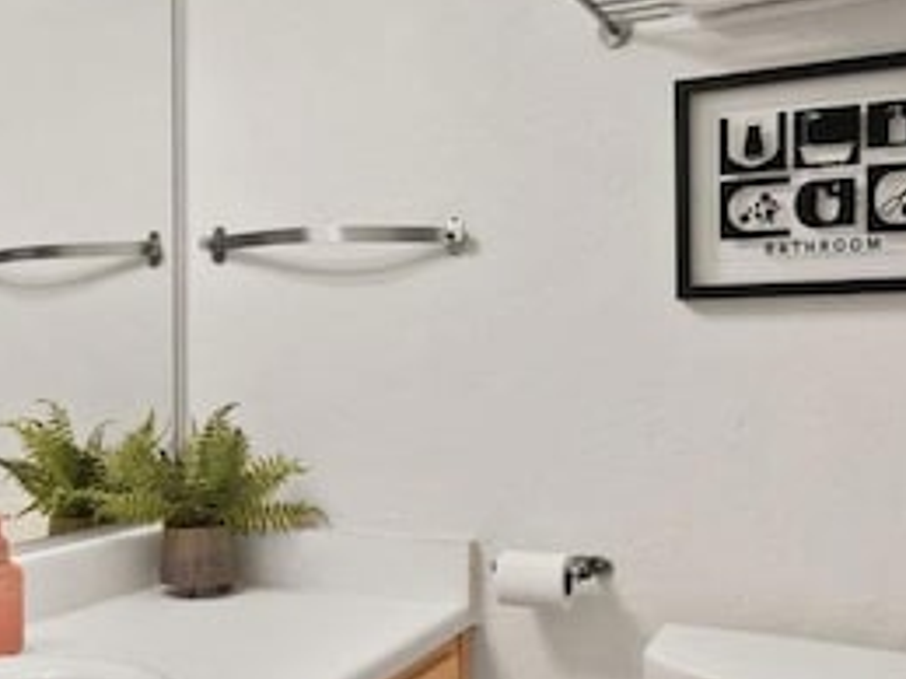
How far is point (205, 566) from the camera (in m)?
1.575
